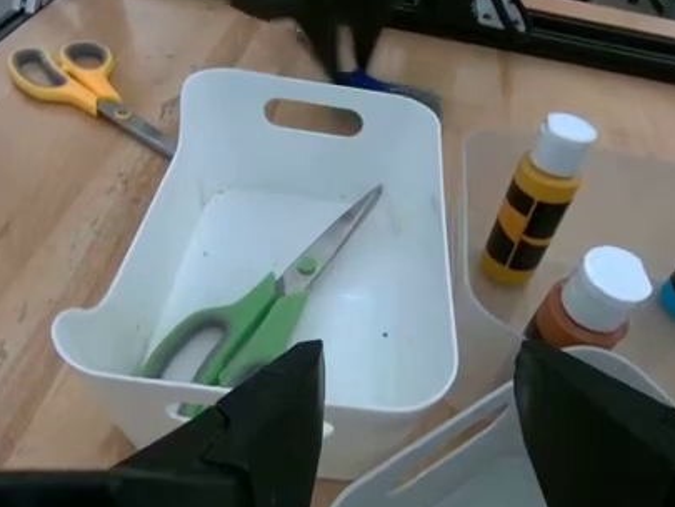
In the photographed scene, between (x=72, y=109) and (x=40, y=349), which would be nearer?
(x=40, y=349)

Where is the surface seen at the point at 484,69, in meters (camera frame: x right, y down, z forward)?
(0.142, -0.177, 0.516)

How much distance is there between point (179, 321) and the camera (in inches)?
10.76

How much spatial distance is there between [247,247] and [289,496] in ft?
0.80

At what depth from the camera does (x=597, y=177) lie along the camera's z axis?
329mm

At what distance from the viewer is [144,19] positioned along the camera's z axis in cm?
50.1

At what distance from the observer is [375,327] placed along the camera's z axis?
0.28 m

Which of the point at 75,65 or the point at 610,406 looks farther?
the point at 75,65

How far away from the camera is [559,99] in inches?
19.39

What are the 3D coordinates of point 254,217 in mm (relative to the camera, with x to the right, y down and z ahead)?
(-50, -21, 331)

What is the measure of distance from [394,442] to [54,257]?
21.5cm

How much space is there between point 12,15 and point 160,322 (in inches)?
14.14

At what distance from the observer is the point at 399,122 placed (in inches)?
12.07

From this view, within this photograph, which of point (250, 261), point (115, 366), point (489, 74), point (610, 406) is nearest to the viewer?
point (610, 406)

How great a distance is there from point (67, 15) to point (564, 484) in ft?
1.79

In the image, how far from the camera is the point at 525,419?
3.77 inches

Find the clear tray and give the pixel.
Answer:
[630,200]

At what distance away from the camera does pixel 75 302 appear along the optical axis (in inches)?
11.11
